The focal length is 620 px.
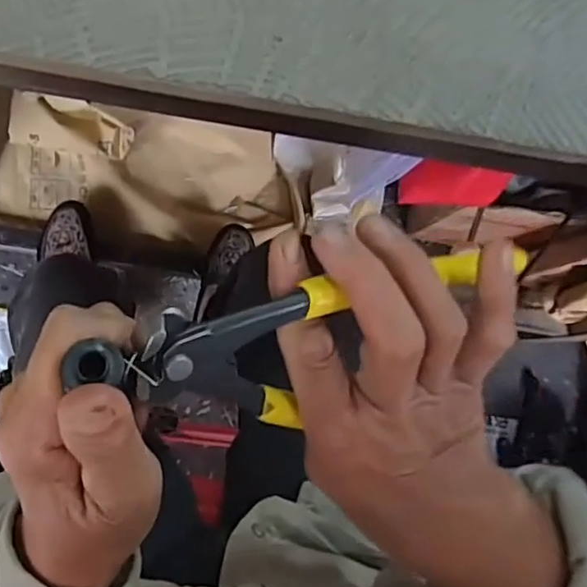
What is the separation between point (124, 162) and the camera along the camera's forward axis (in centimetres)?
99.7

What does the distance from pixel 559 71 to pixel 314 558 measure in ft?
1.12

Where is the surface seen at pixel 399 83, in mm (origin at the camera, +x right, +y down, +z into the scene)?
(56, -123, 366)

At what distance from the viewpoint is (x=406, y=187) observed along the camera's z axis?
2.915 feet

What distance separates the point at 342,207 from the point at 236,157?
21.6 centimetres

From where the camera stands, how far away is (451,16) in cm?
38.2

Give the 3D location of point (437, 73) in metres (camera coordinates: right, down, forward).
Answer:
(0.079, -0.130, 0.374)

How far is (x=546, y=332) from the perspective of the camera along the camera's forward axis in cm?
117.9

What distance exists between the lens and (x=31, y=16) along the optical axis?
0.31 meters

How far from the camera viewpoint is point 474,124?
0.38 m

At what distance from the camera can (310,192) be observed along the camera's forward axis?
1120 mm

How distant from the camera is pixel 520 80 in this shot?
392 mm

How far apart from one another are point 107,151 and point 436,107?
70.5 cm

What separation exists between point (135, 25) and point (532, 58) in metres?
0.24

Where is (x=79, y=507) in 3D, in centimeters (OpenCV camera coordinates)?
(-7.1, 6.9, 19.4)

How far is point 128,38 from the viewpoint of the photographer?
0.32 meters
